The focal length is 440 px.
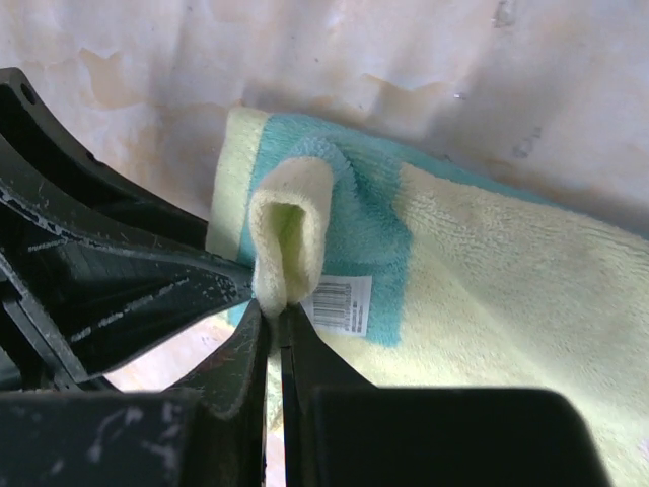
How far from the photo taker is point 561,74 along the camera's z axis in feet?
0.420

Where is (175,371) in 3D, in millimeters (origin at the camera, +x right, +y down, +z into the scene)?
(-101, 87, 288)

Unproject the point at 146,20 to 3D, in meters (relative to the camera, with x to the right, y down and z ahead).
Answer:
(-0.076, -0.095, 0.181)

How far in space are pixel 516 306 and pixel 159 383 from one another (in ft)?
0.826

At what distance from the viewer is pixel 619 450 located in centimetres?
15.9

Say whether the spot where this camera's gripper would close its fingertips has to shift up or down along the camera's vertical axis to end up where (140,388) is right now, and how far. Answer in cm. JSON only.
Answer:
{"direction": "down", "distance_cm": 8.8}

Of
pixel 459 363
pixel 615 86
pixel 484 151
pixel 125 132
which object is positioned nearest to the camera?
pixel 615 86

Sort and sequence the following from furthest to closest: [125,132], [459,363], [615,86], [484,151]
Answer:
[125,132] > [459,363] > [484,151] > [615,86]

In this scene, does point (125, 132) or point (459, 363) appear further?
point (125, 132)

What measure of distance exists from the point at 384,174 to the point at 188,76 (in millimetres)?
99

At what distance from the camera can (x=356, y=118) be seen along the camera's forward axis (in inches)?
6.27

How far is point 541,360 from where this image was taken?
154 millimetres

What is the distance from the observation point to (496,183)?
14.4cm

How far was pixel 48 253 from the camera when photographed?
0.132m

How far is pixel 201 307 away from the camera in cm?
16.8

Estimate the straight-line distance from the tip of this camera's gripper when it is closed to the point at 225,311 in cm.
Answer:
7.3

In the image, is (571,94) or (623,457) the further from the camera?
(623,457)

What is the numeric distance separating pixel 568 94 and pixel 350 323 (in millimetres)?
104

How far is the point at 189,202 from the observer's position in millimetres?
215

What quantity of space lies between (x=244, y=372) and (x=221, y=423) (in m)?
0.041

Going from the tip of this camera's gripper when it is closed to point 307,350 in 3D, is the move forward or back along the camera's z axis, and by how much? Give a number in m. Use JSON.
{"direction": "back", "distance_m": 0.051}

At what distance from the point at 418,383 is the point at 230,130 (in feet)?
0.408

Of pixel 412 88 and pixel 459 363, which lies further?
pixel 459 363

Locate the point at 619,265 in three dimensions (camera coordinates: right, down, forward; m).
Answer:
(0.086, 0.006, 0.134)

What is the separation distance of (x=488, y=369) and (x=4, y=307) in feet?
0.554

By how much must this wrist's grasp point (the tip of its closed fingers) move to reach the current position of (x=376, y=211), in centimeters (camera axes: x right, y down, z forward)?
(3.3, -3.2, 0.5)

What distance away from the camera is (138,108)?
204mm
